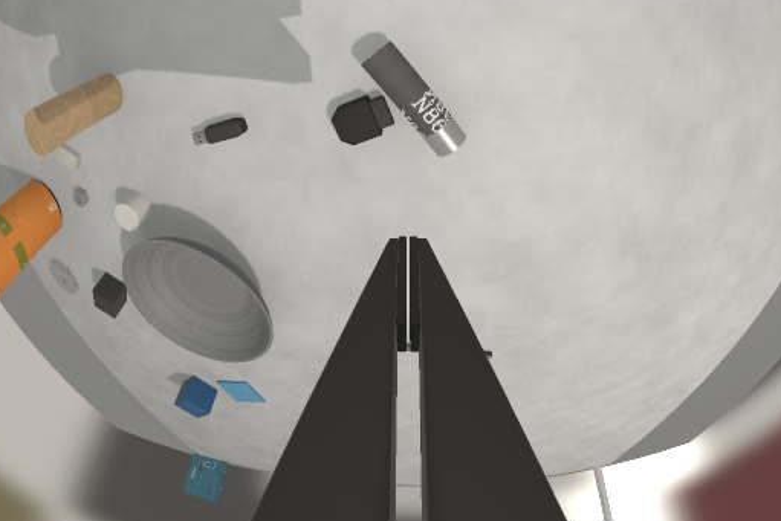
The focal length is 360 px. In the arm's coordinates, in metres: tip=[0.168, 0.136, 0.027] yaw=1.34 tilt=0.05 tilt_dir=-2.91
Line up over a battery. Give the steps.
Battery: pixel (414, 100)
Spot straight below the gripper: (412, 130)
Gap right in the picture ≈ 0.001 m
Gap up in the picture ≈ 0.025 m
Picture right, in the arm's axes = (cos(yaw), sin(yaw)) = (cos(1.34), sin(1.34)) = (0.229, 0.973)
Picture up, in the arm's axes = (-sin(yaw), cos(yaw)) = (-0.973, 0.229)
Move = gap right × picture right + gap up × picture up = 0.001 × (0.229, 0.973) + 0.025 × (-0.973, 0.229) = (-0.024, 0.007) m
Goal = tip + move = (0.168, 0.136) + (-0.024, 0.007) = (0.144, 0.143) m
Length of the move = √((-0.024)² + 0.007²) = 0.025 m
Already lined up (within 0.02 m)? 0.025 ≥ 0.02, so no
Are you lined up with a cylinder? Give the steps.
Cylinder: pixel (72, 113)
Spot straight below the gripper: (412, 130)
Gap right in the picture ≈ -0.210 m
Gap up in the picture ≈ 0.051 m
Picture right, in the arm's axes = (cos(yaw), sin(yaw)) = (cos(1.34), sin(1.34)) = (0.229, 0.973)
Picture up, in the arm's axes = (-sin(yaw), cos(yaw)) = (-0.973, 0.229)
Move = gap right × picture right + gap up × picture up = -0.210 × (0.229, 0.973) + 0.051 × (-0.973, 0.229) = (-0.098, -0.193) m
Goal = tip + move = (0.168, 0.136) + (-0.098, -0.193) = (0.070, -0.057) m
Length of the move = √((-0.098)² + (-0.193)²) = 0.216 m
Lined up (within 0.02 m)? 0.216 ≥ 0.02, so no
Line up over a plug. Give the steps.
Plug: pixel (361, 119)
Spot straight below the gripper: (412, 130)
Gap right in the picture ≈ -0.028 m
Gap up in the picture ≈ 0.011 m
Picture right, in the arm's axes = (cos(yaw), sin(yaw)) = (cos(1.34), sin(1.34)) = (0.229, 0.973)
Picture up, in the arm's axes = (-sin(yaw), cos(yaw)) = (-0.973, 0.229)
Move = gap right × picture right + gap up × picture up = -0.028 × (0.229, 0.973) + 0.011 × (-0.973, 0.229) = (-0.017, -0.025) m
Goal = tip + move = (0.168, 0.136) + (-0.017, -0.025) = (0.151, 0.111) m
Length of the move = √((-0.017)² + (-0.025)²) = 0.030 m
Already lined up (within 0.02 m)? 0.030 ≥ 0.02, so no
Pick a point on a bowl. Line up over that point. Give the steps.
Bowl: pixel (197, 298)
Spot straight below the gripper: (412, 130)
Gap right in the picture ≈ -0.209 m
Gap up in the picture ≈ -0.156 m
Picture right, in the arm's axes = (cos(yaw), sin(yaw)) = (cos(1.34), sin(1.34)) = (0.229, 0.973)
Picture up, in the arm's axes = (-sin(yaw), cos(yaw)) = (-0.973, 0.229)
Move = gap right × picture right + gap up × picture up = -0.209 × (0.229, 0.973) + (-0.156) × (-0.973, 0.229) = (0.104, -0.239) m
Goal = tip + move = (0.168, 0.136) + (0.104, -0.239) = (0.272, -0.103) m
Length of the move = √(0.104² + (-0.239)²) = 0.261 m
Already lined up (within 0.02 m)? 0.261 ≥ 0.02, so no
